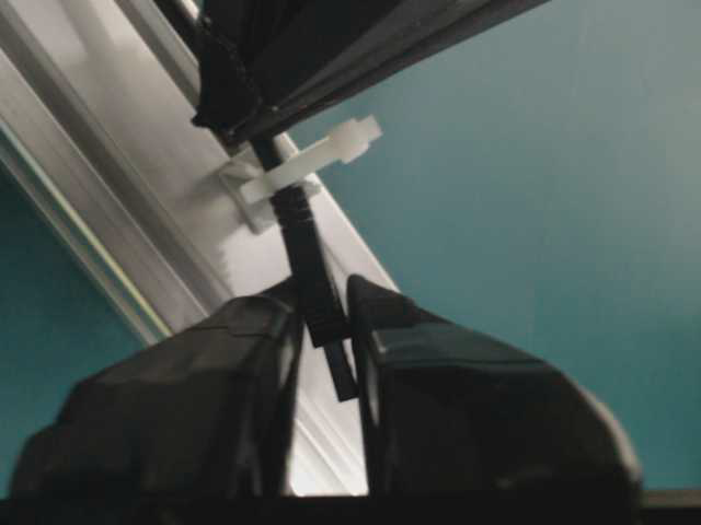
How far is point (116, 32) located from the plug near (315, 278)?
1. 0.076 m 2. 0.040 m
1. 0.076 m
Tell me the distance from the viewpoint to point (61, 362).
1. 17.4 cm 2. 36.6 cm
1. 17.4 cm
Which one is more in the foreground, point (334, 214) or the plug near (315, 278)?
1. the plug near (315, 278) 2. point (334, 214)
1. the plug near (315, 278)
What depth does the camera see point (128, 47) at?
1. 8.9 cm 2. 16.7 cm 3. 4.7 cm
2. 16.7 cm
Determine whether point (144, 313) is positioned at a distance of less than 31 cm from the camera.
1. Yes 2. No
1. Yes
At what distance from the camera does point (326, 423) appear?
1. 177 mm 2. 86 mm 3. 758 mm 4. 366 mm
1. 177 mm
